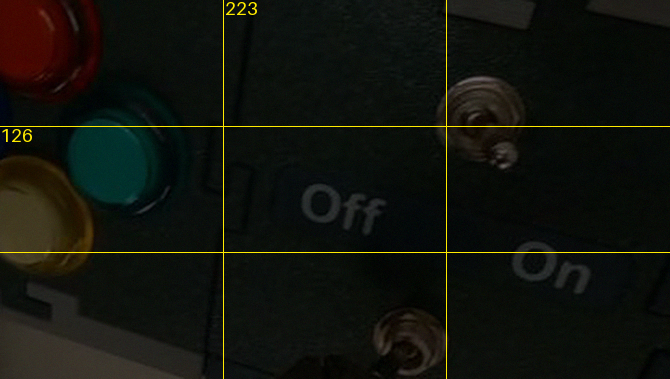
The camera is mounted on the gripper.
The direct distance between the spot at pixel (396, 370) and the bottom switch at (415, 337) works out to 1.0 centimetres.
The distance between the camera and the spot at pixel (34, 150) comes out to 16.7 centimetres.
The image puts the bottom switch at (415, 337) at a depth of 15.6 centimetres.
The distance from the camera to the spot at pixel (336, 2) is 14.1 centimetres.
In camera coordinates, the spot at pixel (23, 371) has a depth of 30.4 centimetres.
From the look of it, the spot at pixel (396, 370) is 16.0 centimetres from the camera.
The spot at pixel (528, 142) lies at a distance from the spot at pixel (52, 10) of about 10.3 centimetres.
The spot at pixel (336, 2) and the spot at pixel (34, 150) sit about 8.4 centimetres from each other.
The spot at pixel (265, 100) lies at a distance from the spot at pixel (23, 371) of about 22.6 centimetres.
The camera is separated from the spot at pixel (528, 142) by 14.1 centimetres.
